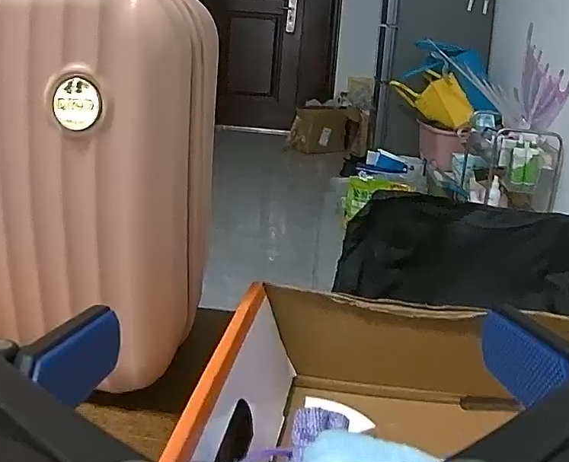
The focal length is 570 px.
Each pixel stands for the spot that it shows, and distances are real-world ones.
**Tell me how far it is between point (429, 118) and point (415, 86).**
~18.6 centimeters

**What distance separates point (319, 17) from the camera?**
~428.3 centimeters

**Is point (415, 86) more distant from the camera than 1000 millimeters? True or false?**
true

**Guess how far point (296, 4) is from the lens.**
~425.4 centimeters

